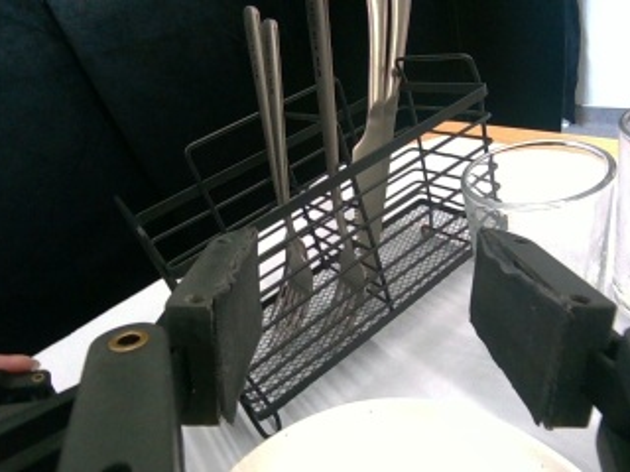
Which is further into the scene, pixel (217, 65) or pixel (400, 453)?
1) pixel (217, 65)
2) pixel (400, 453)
1
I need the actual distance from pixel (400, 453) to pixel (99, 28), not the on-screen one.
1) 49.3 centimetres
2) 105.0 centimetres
2
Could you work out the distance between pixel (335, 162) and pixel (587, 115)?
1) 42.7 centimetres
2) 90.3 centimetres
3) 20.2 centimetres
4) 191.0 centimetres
4
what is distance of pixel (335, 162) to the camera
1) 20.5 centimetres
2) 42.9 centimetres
1
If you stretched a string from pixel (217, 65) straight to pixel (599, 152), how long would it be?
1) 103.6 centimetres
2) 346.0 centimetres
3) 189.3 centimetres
1
